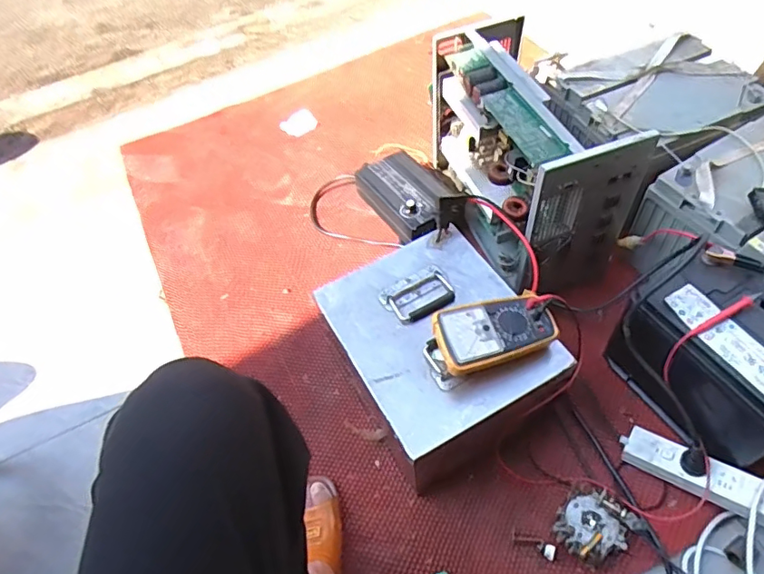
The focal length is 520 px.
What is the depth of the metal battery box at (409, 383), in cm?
82.9
